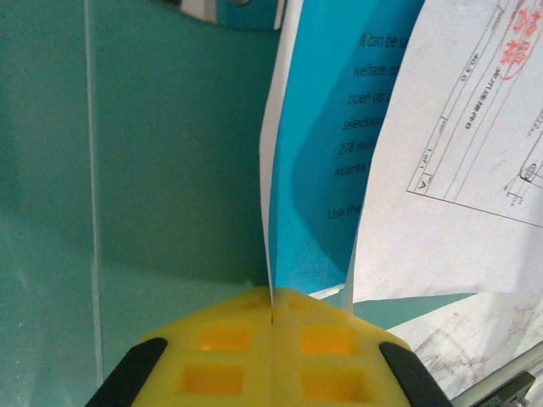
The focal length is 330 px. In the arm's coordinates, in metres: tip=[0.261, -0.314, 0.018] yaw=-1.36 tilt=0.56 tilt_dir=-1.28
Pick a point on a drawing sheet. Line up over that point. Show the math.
Drawing sheet: pixel (451, 220)
Where the gripper would land: (261, 290)
Error right in the image ≈ 0.088 m
Error up in the image ≈ 0.000 m
Image right, in the arm's axes = (cos(yaw), sin(yaw)) = (cos(-1.36), sin(-1.36)) = (0.209, -0.978)
Image up, in the arm's axes = (-sin(yaw), cos(yaw)) = (0.978, 0.209)
Move = error right × image right + error up × image up = 0.088 × (0.209, -0.978) + 0.000 × (0.978, 0.209) = (0.018, -0.086) m
New position = tip + move = (0.261, -0.314) + (0.018, -0.086) = (0.279, -0.400) m
Length of the move = √(0.018² + (-0.086)²) = 0.088 m
Lined up before the move (within 0.02 m)? 0.088 ≥ 0.02, so no
